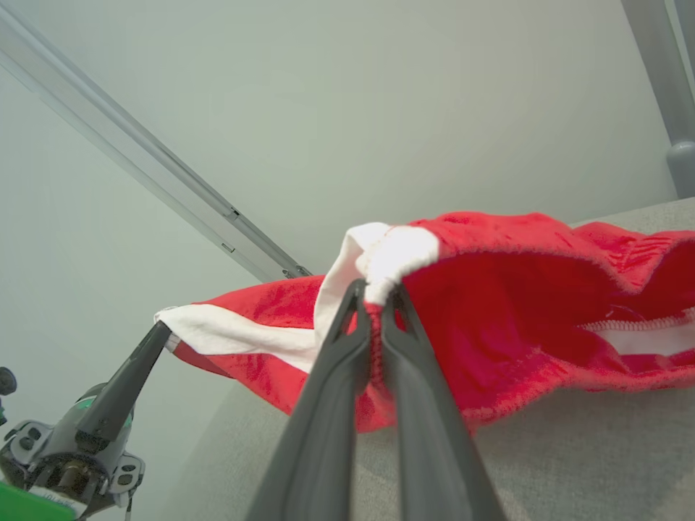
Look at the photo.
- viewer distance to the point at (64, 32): 78 centimeters
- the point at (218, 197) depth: 97 centimeters
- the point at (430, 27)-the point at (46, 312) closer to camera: the point at (430, 27)
